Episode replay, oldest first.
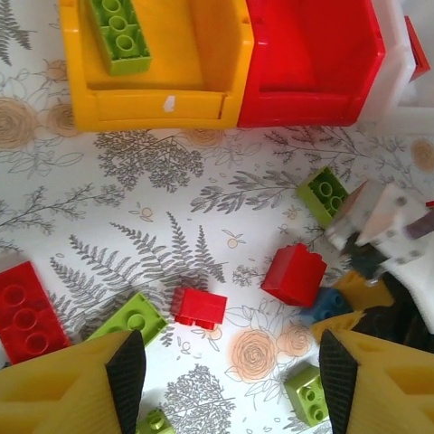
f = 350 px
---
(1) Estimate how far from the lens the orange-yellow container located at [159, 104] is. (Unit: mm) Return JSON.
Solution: {"value_mm": 248}
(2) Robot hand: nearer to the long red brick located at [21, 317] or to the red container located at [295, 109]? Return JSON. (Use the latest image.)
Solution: {"value": "long red brick"}
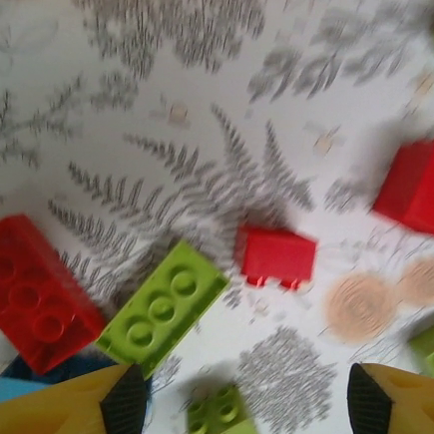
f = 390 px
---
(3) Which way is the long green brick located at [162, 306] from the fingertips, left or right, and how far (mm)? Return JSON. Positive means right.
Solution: {"right_mm": -38}
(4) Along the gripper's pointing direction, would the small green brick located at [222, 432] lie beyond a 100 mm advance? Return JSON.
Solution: {"value": false}
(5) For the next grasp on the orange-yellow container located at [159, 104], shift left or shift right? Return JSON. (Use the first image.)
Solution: {"value": "left"}
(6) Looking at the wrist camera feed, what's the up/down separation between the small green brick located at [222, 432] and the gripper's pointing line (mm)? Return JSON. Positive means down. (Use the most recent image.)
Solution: {"down_mm": 85}
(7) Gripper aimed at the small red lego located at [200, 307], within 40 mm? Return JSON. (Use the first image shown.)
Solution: {"value": false}
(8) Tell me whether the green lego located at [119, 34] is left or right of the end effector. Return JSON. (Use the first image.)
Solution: {"value": "left"}
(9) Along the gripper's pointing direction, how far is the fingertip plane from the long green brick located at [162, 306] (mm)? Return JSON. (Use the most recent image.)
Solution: {"value_mm": 84}
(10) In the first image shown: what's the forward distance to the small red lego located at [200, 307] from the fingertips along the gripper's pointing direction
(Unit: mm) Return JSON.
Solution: {"value_mm": 120}
